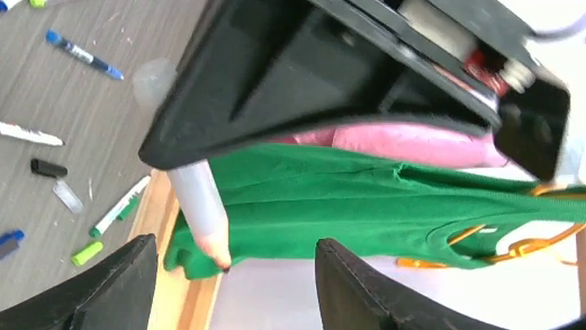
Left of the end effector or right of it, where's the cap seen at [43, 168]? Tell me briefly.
The answer is left.
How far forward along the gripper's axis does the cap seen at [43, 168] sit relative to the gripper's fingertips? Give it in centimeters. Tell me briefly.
I'd say 20.0cm.
